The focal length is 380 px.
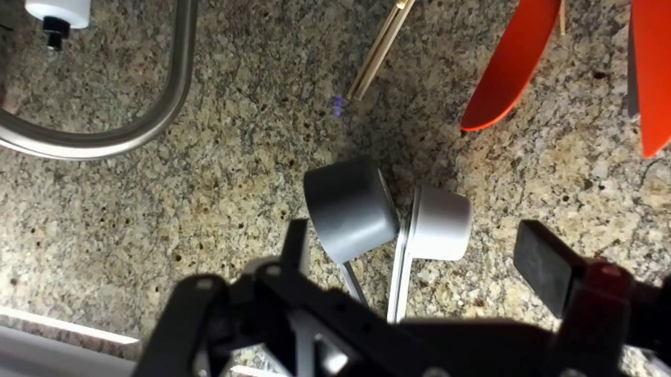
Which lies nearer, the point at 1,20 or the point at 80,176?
the point at 80,176

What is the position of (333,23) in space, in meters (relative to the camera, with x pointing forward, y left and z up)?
(0.387, 0.005, 0.167)

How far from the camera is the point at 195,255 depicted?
429 mm

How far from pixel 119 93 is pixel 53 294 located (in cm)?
27.6

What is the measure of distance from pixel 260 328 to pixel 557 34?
1.087 ft

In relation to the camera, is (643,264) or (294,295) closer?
(294,295)

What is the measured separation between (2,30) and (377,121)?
0.603 m

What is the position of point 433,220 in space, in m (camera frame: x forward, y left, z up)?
(0.287, -0.071, -0.023)

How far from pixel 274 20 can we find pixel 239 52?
0.170ft

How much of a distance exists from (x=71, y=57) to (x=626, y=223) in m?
0.658

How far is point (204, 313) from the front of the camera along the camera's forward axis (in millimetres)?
95

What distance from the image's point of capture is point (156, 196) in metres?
0.453

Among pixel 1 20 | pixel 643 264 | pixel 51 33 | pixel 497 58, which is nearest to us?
pixel 497 58

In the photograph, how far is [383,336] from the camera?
0.081 meters

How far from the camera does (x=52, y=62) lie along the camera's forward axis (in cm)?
53.6

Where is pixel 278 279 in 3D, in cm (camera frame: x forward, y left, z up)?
(11.1, 1.7, -2.6)

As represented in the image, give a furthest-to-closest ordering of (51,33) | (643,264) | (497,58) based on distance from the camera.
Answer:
(51,33), (643,264), (497,58)

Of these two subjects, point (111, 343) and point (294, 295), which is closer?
point (294, 295)

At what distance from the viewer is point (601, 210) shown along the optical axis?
301mm

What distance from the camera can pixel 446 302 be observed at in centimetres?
33.5

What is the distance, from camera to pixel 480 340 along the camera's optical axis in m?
0.090

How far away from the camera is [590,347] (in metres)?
0.077

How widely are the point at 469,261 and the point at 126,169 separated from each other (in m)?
0.408
